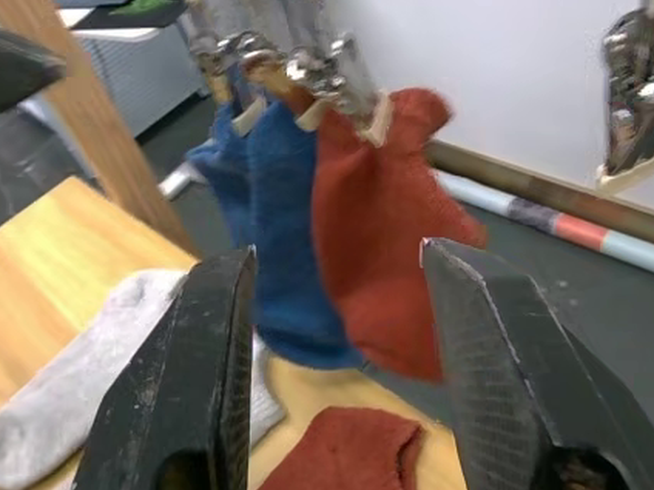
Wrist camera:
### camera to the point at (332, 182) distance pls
About 25.0 cm from the camera.

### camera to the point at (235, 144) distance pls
About 27.3 cm from the camera.

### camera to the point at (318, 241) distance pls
About 27.6 cm from the camera.

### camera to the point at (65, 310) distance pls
About 47.8 cm from the camera.

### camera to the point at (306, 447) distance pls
About 33.4 cm from the camera.

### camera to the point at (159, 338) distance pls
About 7.4 cm from the camera.

